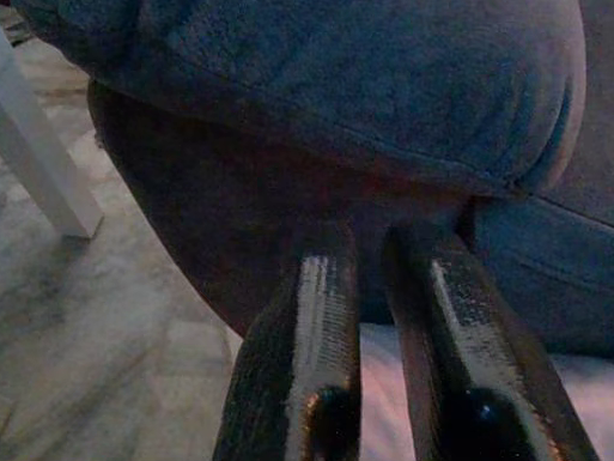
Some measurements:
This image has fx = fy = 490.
Where along the depth axis is point <208, 174>, counting from the camera?
(A) 1172 mm (B) 733 mm (C) 458 mm (D) 286 mm
-> D
Distance of point <437, 442> from the lens?
(A) 33 mm (B) 64 mm
-> B
the depth at point <457, 248>?
(A) 18 mm (B) 8 mm (C) 81 mm (D) 38 mm
-> C
Give the 3D distance separating point <34, 459> and point <223, 161>.
(A) 330 mm (B) 493 mm
-> B
How far away from the viewer does point <34, 459> sit?
(A) 951 mm (B) 208 mm (C) 345 mm (D) 573 mm
-> D
Which of these is closer to the viewer: point <344, 280> or point <1, 392>?
(A) point <344, 280> (B) point <1, 392>
-> A
